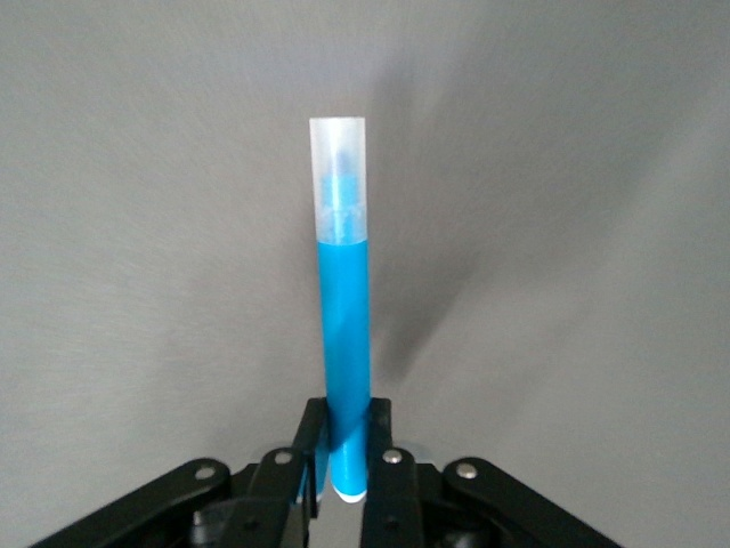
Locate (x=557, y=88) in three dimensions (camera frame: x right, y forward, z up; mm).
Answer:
(77, 178, 76)

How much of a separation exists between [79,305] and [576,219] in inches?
8.46

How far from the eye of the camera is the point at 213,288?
18.4cm

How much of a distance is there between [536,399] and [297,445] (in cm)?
14.3

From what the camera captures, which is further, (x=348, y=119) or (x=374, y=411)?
(x=374, y=411)

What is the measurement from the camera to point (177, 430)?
0.661 feet

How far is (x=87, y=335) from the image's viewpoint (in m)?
0.18

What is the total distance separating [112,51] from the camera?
15.4cm

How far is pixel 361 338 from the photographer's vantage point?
0.14 metres

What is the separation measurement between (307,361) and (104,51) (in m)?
0.14

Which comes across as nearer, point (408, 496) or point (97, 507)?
point (408, 496)

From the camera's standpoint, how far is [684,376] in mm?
231

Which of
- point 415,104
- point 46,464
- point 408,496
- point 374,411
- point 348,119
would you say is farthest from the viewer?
point 46,464

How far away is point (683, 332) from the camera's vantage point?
0.730 feet

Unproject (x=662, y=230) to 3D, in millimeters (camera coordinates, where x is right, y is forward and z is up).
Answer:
(137, 204, 21)

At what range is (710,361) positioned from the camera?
230 millimetres

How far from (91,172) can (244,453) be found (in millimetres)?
139

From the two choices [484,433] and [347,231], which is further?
[484,433]

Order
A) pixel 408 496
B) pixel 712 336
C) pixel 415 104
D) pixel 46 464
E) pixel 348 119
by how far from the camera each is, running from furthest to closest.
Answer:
pixel 712 336
pixel 46 464
pixel 415 104
pixel 348 119
pixel 408 496

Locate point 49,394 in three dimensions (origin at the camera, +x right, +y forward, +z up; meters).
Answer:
(-0.137, 0.188, -0.051)

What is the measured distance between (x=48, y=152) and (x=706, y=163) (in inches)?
10.70

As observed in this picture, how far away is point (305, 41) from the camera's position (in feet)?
0.53

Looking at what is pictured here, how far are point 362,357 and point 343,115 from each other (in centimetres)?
9.3
